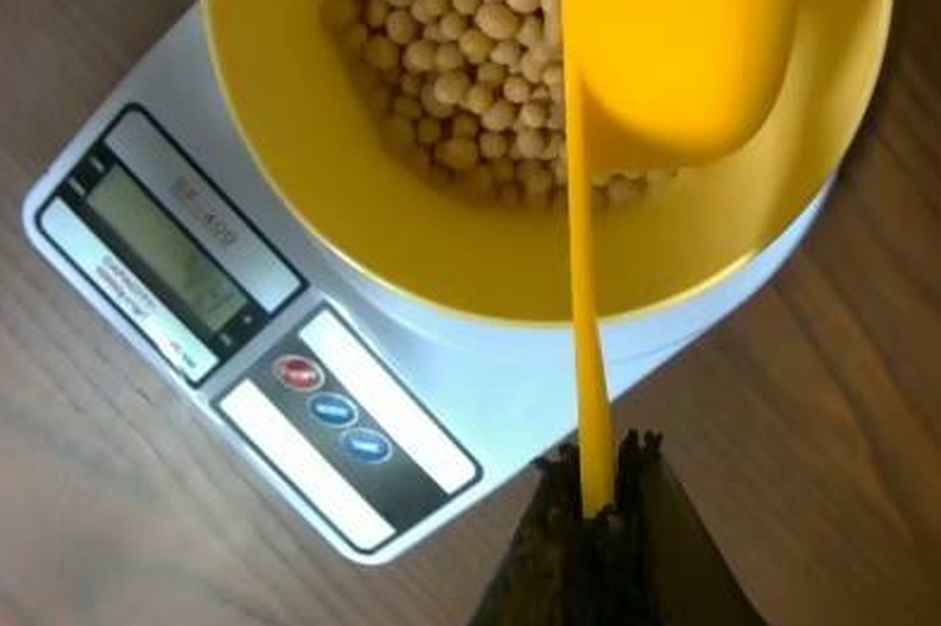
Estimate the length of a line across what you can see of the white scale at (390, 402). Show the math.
Physical size: about 15.2 cm
Edges: (89, 119), (501, 483)
Apparent size = sqrt((501 - 89)^2 + (483 - 119)^2) = 550 px
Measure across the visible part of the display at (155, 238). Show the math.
Physical size: about 5.1 cm
Edges: (100, 181), (229, 316)
Apparent size = sqrt((229 - 100)^2 + (316 - 181)^2) = 187 px
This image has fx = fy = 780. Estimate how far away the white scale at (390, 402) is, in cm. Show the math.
Depth = focal length * physical size / apparent size = 780 * 15.2 / 550 = 21.6 cm
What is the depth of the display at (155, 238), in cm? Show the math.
Depth = focal length * physical size / apparent size = 780 * 5.1 / 187 = 21.3 cm
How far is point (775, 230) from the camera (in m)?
0.137
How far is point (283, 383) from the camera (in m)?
0.225
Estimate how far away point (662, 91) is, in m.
0.107
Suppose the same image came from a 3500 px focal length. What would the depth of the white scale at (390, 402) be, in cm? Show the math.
Depth = focal length * physical size / apparent size = 3500 * 15.2 / 550 = 96.7 cm
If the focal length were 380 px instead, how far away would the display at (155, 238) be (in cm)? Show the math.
Depth = focal length * physical size / apparent size = 380 * 5.1 / 187 = 10.4 cm
